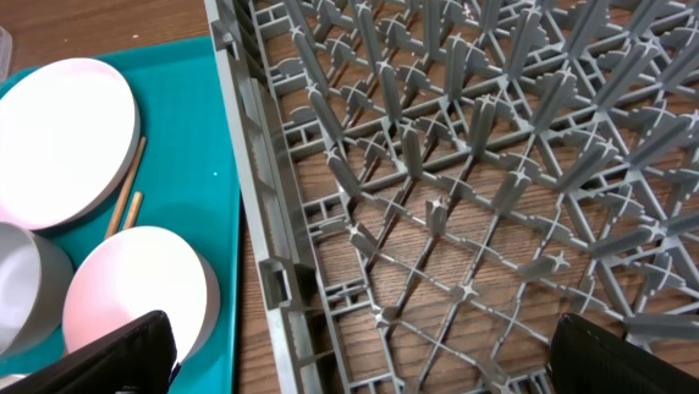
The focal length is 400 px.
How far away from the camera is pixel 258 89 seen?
1.061 ft

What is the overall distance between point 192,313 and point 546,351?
0.923 feet

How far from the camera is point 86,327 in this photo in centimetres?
31.9

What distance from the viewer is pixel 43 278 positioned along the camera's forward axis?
0.328 metres

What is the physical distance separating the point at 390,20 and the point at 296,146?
0.456 feet

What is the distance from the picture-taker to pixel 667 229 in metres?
0.271

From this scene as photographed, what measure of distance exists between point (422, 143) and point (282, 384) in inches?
8.32

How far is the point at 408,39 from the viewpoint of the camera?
1.160ft

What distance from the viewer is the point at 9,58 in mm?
478

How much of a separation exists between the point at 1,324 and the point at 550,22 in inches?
22.10

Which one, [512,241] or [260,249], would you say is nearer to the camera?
[260,249]

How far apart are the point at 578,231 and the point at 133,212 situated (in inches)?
15.15

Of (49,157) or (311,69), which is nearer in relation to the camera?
(311,69)

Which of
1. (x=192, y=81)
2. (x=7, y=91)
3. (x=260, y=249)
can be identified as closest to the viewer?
(x=260, y=249)

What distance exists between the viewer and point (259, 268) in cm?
23.6

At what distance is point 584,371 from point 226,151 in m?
0.354

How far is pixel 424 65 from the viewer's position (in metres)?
0.352

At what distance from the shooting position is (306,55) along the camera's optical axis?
0.307 metres

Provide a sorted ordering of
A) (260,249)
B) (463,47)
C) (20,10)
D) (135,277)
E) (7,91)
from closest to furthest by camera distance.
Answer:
(260,249) < (463,47) < (135,277) < (7,91) < (20,10)

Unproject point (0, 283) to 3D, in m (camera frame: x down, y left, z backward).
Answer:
(0.082, 0.331, -0.384)

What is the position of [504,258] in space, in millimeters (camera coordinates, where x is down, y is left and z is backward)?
(47, -118, -299)

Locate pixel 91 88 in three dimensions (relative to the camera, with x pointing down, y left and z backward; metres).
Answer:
(-0.116, 0.276, -0.425)

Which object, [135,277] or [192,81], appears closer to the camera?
[135,277]
